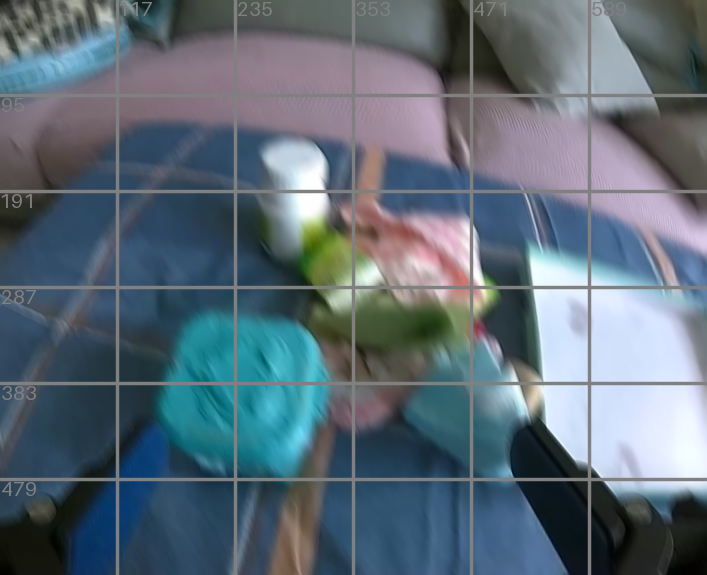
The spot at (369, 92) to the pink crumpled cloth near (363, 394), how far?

~58 centimeters

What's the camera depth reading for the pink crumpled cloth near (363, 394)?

~25 centimeters

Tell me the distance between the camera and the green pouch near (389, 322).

~26 centimeters

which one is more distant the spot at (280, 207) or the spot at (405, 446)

The spot at (280, 207)

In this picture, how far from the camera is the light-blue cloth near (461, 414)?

~21 centimeters

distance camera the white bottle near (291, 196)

~31 centimeters

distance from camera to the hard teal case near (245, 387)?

~19 centimeters

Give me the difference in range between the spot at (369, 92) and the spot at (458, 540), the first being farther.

~44 centimeters

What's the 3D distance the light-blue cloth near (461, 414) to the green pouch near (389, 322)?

~8 centimeters

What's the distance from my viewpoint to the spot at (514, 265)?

~39 centimeters

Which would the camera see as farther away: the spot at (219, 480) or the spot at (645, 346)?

The spot at (645, 346)

